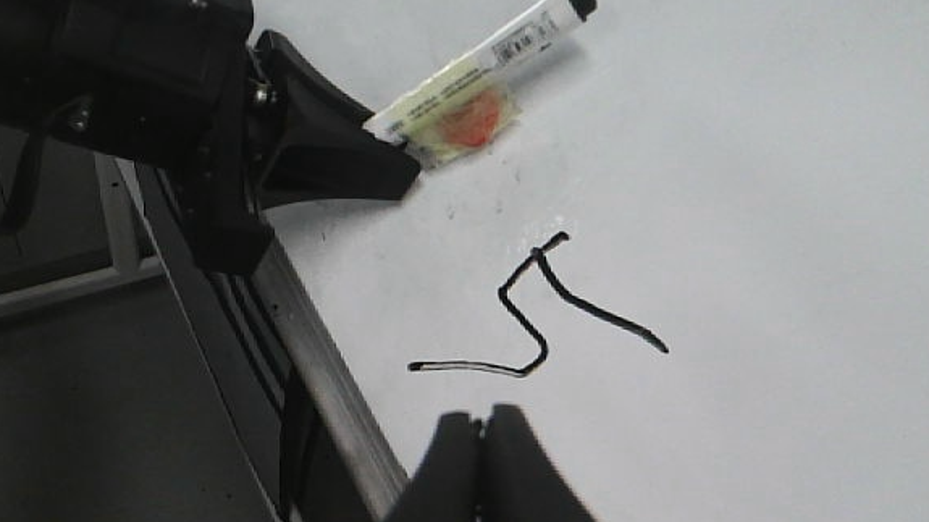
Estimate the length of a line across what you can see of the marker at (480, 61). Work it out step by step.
Actual size ≈ 1.5 cm
Endpoints: (471, 49), (494, 81)
Size in the image = √((494 - 471)² + (81 - 49)²) = 39 px
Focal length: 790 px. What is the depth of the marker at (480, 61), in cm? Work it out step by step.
Depth = focal length · actual size / size in the image = 790 · 1.5 / 39 = 30.4 cm
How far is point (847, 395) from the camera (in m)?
0.250
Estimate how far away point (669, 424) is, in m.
0.275
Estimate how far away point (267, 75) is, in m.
0.307
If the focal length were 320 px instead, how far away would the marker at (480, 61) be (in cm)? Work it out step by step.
Depth = focal length · actual size / size in the image = 320 · 1.5 / 39 = 12.3 cm
